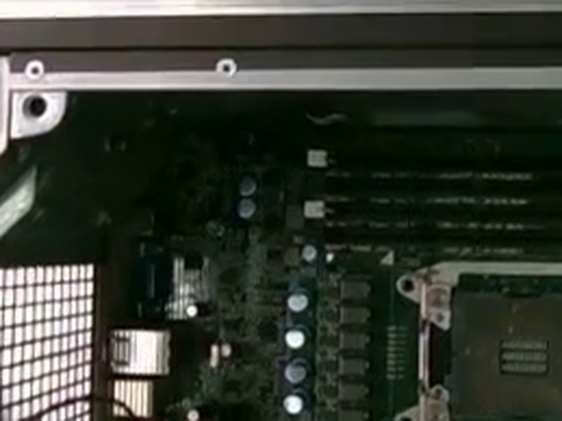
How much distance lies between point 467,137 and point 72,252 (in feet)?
0.512

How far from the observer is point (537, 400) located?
331 mm

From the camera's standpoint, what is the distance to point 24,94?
0.227 meters

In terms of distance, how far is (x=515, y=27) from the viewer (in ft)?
0.643

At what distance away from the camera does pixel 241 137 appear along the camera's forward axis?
362mm

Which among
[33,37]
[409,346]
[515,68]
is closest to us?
[515,68]

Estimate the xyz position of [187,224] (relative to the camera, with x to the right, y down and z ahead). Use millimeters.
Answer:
(-38, 6, 369)

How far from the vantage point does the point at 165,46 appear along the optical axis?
0.216 metres

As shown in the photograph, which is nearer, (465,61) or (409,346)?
(465,61)

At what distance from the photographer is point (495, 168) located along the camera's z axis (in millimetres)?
338

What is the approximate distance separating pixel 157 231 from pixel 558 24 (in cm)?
21.6

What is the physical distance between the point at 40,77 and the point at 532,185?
196 mm

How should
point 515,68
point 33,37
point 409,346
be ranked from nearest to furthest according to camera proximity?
point 515,68 → point 33,37 → point 409,346

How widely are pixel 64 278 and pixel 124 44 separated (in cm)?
12.2

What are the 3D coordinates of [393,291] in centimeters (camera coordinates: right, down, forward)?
(4.6, 3.3, 34.7)

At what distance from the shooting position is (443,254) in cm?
34.2

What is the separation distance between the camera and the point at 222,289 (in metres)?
0.364

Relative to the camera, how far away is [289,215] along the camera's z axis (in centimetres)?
35.2

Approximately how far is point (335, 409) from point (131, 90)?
181 millimetres

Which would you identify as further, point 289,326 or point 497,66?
point 289,326

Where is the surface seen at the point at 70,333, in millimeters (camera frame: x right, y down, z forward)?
(-74, 43, 320)

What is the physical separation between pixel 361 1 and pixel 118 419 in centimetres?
20.2

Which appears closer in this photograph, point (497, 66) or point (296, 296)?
point (497, 66)
